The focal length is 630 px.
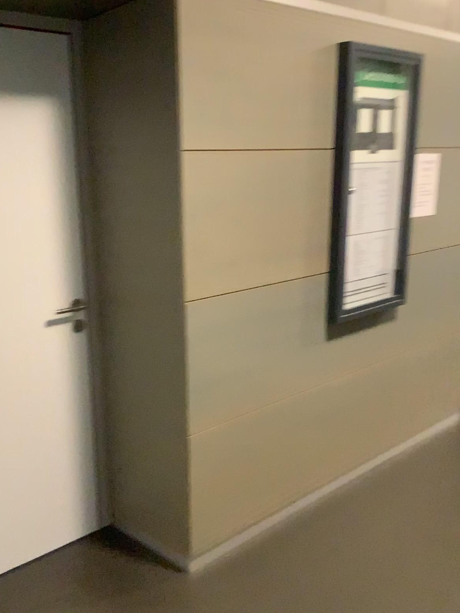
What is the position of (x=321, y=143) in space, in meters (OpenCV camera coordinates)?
(0.35, -0.64, 2.45)

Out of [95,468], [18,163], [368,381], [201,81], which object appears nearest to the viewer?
[201,81]

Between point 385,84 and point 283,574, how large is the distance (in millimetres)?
2048

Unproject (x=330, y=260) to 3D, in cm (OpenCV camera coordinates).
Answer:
(42, -19, 262)

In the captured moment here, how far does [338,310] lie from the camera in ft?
8.83

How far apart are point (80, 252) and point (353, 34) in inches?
56.6

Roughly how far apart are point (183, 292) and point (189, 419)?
1.53ft

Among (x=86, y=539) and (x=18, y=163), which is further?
(x=86, y=539)

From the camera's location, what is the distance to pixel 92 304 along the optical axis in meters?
2.42

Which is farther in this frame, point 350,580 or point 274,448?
point 274,448

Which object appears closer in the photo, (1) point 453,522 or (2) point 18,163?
(2) point 18,163

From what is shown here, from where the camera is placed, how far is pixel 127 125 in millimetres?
2249

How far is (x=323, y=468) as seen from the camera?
9.80ft

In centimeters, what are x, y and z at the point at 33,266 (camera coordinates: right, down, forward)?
(-72, -15, 229)

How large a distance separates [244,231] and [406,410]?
5.22ft

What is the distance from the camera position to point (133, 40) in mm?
2127

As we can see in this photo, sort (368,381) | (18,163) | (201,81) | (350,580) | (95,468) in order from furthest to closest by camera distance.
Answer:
(368,381)
(95,468)
(350,580)
(18,163)
(201,81)

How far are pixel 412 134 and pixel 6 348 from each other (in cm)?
193

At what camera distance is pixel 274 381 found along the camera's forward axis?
101 inches

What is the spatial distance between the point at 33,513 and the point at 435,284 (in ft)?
7.09

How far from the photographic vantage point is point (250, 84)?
2.21m

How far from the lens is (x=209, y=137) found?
210 centimetres

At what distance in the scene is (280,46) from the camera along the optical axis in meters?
2.27
